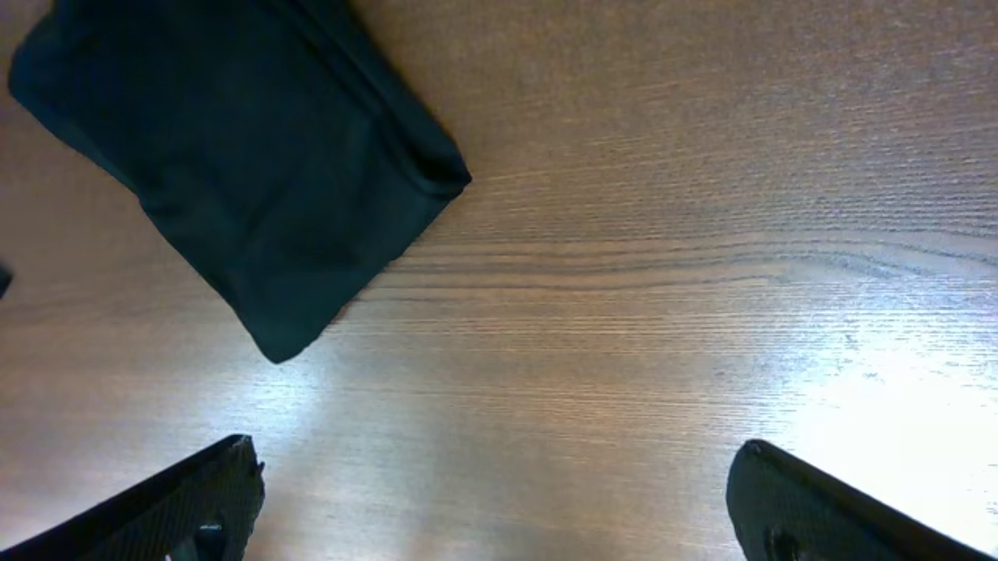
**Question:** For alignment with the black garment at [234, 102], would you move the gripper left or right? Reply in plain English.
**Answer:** Looks like left.

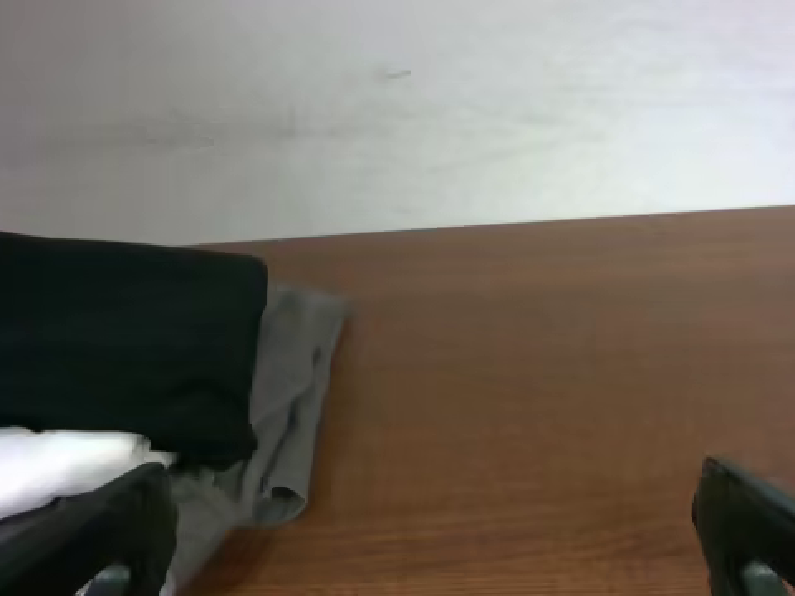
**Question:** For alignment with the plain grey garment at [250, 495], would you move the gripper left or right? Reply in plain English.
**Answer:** Looks like left.

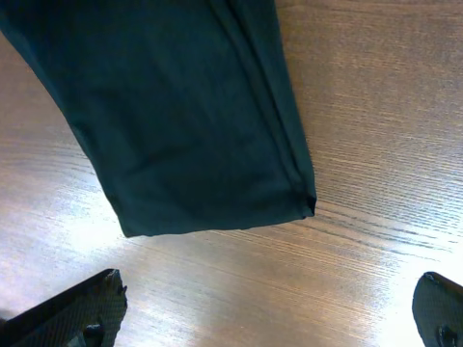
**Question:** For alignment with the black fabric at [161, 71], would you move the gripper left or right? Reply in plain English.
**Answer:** Looks like left.

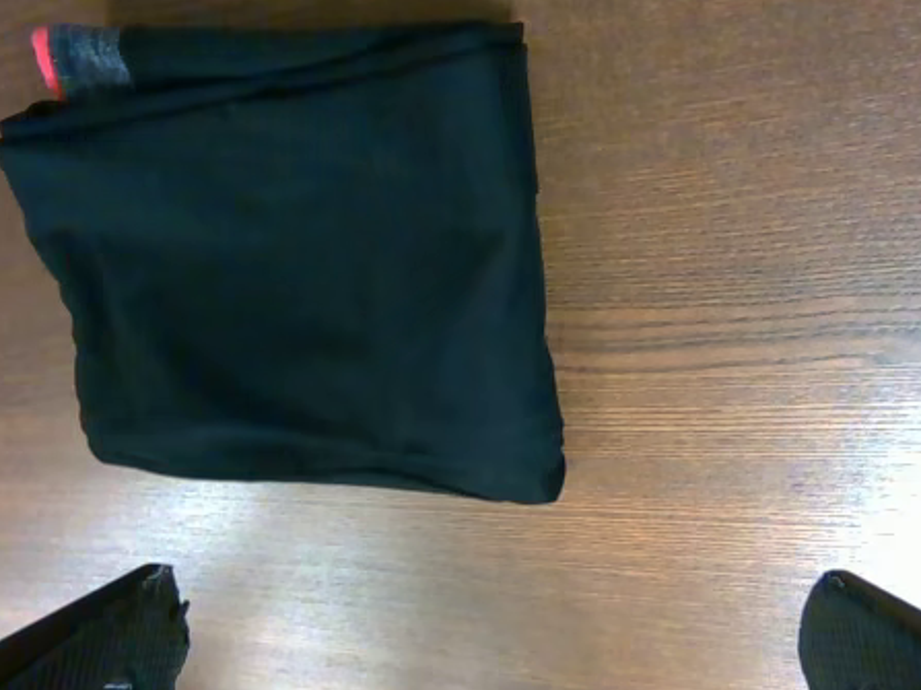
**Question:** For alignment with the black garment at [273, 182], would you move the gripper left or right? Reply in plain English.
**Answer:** Looks like left.

